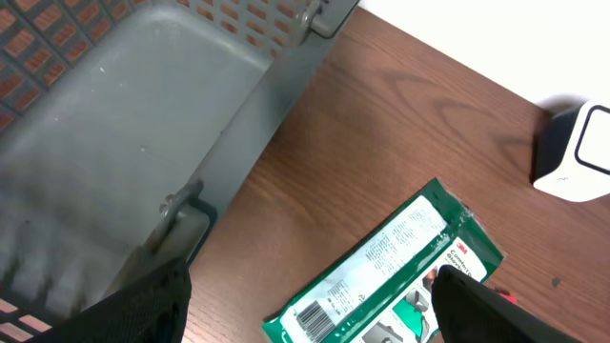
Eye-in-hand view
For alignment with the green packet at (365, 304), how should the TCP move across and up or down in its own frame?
You'd move 2.6 in right and 8.8 in down.
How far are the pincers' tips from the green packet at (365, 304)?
11.6 in, roughly.
